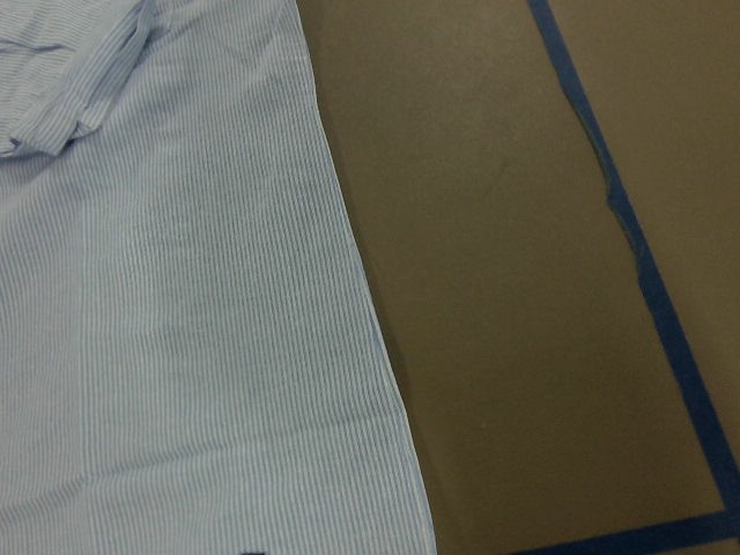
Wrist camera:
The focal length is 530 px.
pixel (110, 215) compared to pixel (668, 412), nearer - pixel (668, 412)
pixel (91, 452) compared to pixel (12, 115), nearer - pixel (91, 452)
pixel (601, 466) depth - 0.22 m
